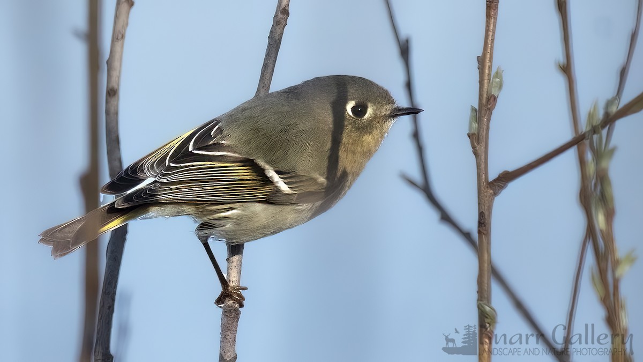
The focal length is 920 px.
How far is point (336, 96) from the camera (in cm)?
23.4
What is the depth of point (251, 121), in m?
0.225
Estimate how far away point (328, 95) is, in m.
0.235
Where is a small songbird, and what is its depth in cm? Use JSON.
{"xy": [251, 168], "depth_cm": 22.3}
